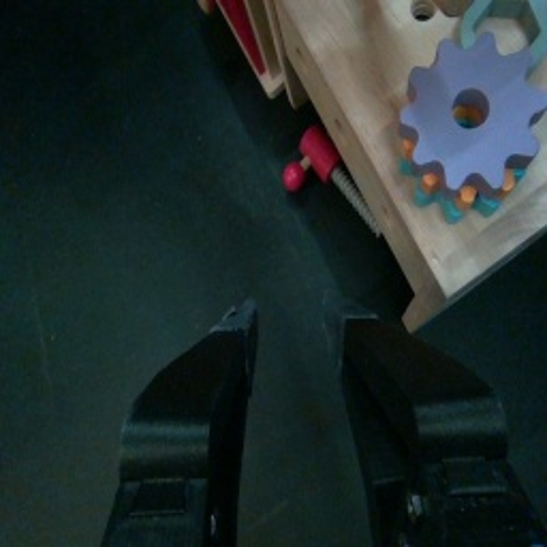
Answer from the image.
[INFO] the point at [201, 50] distance to camera: 38.6 centimeters.
[INFO] the point at [204, 33] distance to camera: 39.2 centimeters.
[INFO] the point at [266, 103] distance to camera: 34.3 centimeters.
[INFO] the point at [182, 197] distance to camera: 34.7 centimeters.
